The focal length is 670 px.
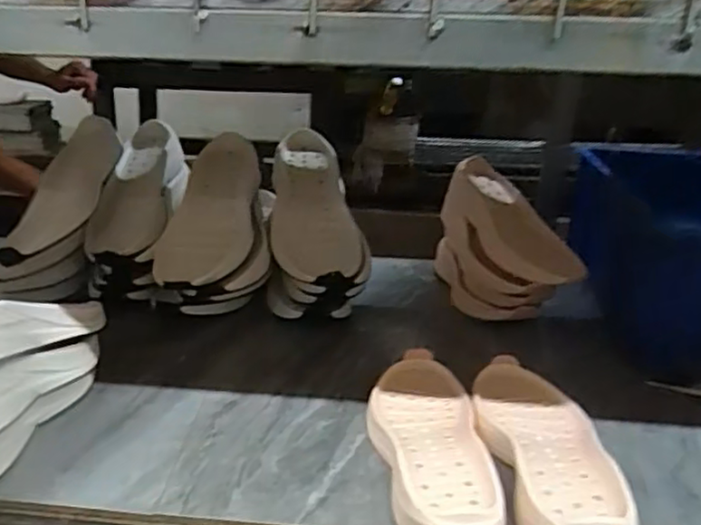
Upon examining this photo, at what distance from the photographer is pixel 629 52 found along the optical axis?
390mm

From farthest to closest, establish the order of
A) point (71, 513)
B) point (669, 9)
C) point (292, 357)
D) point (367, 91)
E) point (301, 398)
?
point (367, 91)
point (292, 357)
point (301, 398)
point (71, 513)
point (669, 9)

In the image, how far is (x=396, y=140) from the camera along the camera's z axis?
1705 mm

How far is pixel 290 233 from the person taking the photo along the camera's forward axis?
879 mm

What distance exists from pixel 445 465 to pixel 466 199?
1.641 feet

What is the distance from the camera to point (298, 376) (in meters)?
0.771

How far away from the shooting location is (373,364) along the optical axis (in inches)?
30.36

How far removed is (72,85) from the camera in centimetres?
156.6

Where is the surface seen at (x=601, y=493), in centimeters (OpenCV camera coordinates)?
(19.5, 18.1, 53.4)

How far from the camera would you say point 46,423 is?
2.043ft

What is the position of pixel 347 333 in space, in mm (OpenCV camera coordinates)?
(-5, 89, 838)

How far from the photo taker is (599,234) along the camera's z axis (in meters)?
0.984

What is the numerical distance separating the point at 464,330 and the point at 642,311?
22.2 centimetres

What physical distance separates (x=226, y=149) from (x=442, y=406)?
0.513 m

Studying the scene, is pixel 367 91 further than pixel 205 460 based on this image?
Yes

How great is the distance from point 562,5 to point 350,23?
0.373 feet

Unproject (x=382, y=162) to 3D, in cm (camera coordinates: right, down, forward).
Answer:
(7.8, -25.2, 172.7)

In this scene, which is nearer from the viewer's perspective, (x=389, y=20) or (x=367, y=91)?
(x=389, y=20)

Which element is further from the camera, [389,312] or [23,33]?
[389,312]

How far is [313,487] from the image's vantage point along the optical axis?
563 mm

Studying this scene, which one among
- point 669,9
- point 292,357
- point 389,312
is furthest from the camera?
point 389,312

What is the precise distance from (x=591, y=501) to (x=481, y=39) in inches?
13.96

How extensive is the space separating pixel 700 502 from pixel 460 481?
0.678 feet
